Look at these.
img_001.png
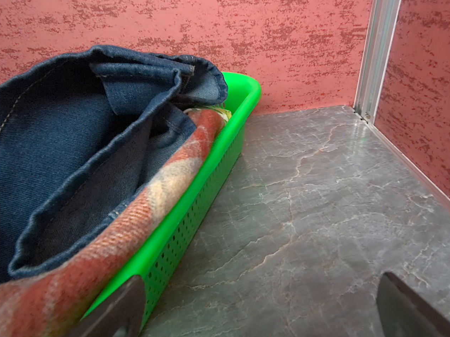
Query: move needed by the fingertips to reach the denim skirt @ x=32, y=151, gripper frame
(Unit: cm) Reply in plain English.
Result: Shift 14.4 centimetres to the left, 1.9 centimetres up and 7.8 centimetres forward.
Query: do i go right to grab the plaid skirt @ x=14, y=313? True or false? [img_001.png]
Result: False.
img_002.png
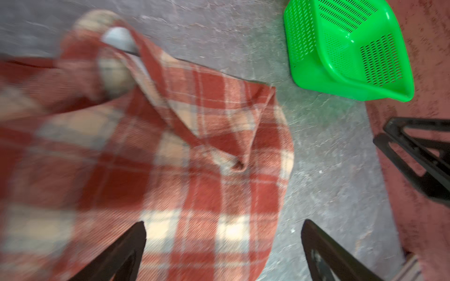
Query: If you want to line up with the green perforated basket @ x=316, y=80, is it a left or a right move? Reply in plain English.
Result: Looks like right.
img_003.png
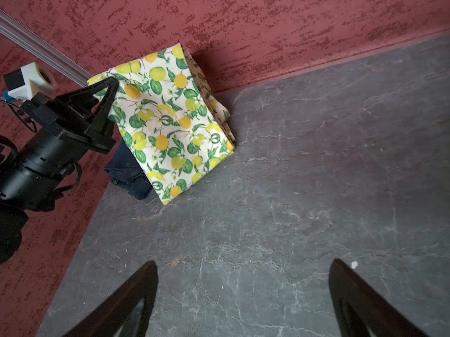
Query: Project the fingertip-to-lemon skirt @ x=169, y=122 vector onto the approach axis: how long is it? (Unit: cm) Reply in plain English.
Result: About 25.4 centimetres, forward only.
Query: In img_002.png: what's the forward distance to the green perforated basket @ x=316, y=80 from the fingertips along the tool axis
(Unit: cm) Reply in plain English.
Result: About 27.5 centimetres.
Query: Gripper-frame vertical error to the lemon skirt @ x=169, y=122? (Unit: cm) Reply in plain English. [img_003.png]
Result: 0.2 centimetres up.
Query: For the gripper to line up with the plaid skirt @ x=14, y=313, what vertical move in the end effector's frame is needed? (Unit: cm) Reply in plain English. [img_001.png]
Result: It's 0.1 centimetres down.
